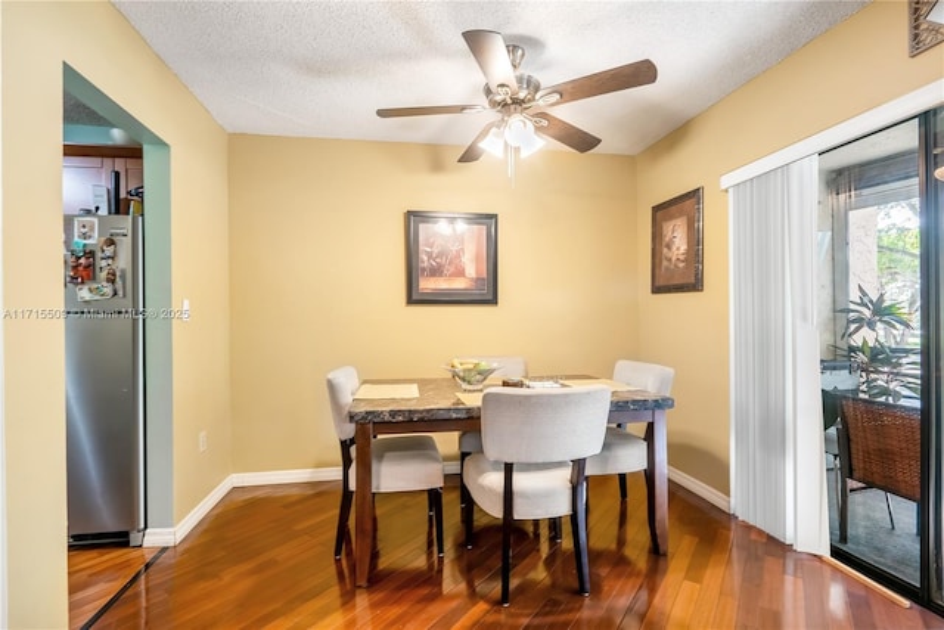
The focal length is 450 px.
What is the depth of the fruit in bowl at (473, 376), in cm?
235.4
